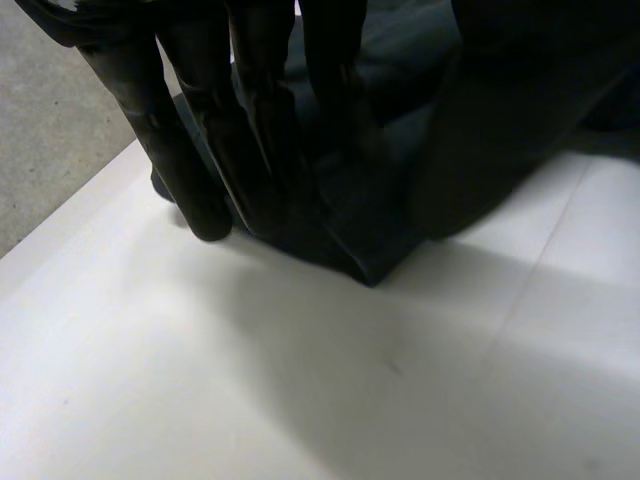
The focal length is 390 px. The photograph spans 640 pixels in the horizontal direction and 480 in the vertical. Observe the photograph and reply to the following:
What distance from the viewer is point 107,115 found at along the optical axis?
497mm

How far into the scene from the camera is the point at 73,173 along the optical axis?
48.4 cm

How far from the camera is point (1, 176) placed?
17.20 inches

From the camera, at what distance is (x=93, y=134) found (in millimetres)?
491
